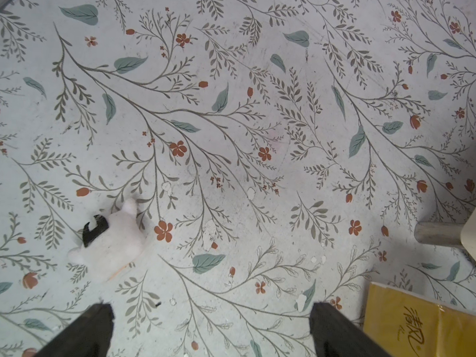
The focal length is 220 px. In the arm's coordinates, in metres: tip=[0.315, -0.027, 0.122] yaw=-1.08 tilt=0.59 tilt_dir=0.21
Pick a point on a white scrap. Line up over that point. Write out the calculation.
White scrap: at (115, 236)
Spot straight below the gripper: (195, 260)
Error right in the image ≈ -0.066 m
Error up in the image ≈ 0.024 m
Image right, in the arm's axes = (cos(yaw), sin(yaw)) = (cos(-1.08), sin(-1.08)) = (0.471, -0.882)
Image up, in the arm's axes = (-sin(yaw), cos(yaw)) = (0.882, 0.471)
Move = error right · image right + error up · image up = -0.066 · (0.471, -0.882) + 0.024 · (0.882, 0.471) = (-0.010, 0.070) m
Target = tip + move = (0.315, -0.027) + (-0.010, 0.070) = (0.305, 0.043) m
Distance to move = √((-0.010)² + 0.070²) = 0.071 m
Lined up before the move (within 0.02 m)? 0.071 ≥ 0.02, so no
